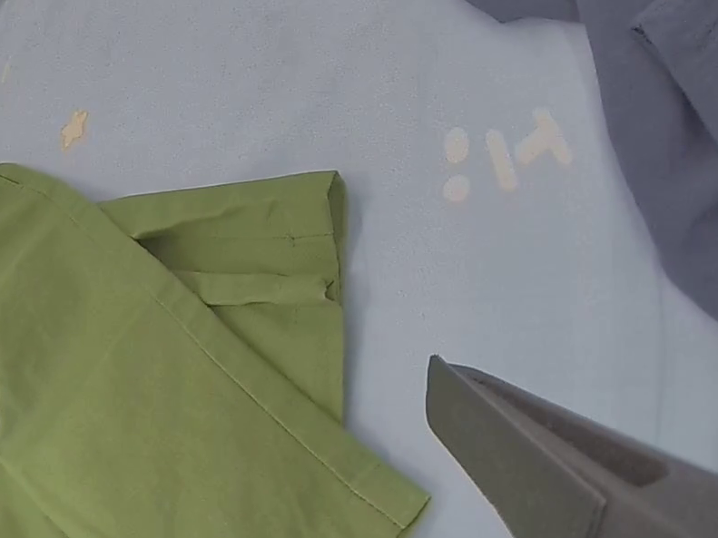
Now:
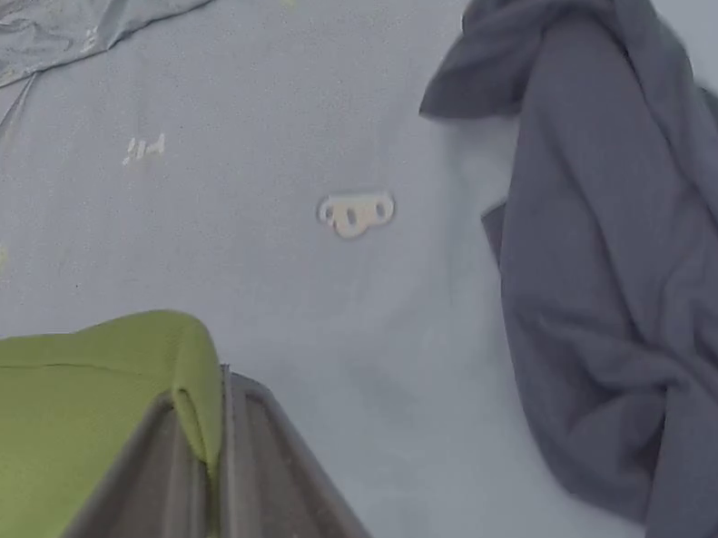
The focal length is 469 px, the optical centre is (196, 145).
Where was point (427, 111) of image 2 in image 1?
out of view
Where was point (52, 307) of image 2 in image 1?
[48, 76]
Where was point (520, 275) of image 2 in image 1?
out of view
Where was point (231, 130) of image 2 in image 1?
out of view
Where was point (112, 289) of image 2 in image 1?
[95, 40]
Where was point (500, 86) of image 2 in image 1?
out of view
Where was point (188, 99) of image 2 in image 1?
out of view
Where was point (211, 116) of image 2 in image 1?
out of view
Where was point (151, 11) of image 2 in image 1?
out of view
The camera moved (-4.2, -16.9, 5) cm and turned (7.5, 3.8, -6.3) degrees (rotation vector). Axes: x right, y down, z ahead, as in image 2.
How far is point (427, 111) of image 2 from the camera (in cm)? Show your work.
In image 1: out of view, so can't triangulate
Depth by eye ≈ 27.2 cm
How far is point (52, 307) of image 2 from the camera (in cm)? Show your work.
In image 1: (48, 76)
Lens distortion: too large to triangulate
Depth by eye ≈ 39.2 cm
